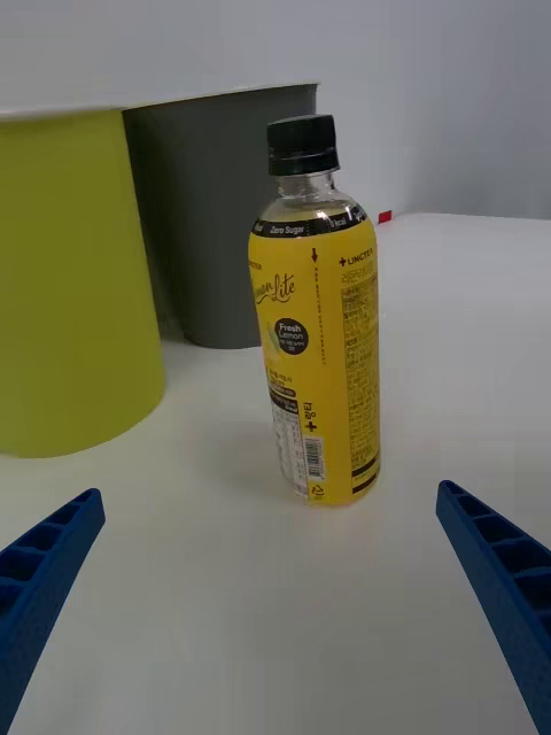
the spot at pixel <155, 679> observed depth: 0.193 m
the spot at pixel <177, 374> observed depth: 0.445 m
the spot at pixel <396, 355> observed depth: 0.423 m
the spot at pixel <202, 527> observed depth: 0.268 m
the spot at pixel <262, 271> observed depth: 0.211 m
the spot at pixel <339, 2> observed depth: 0.619 m
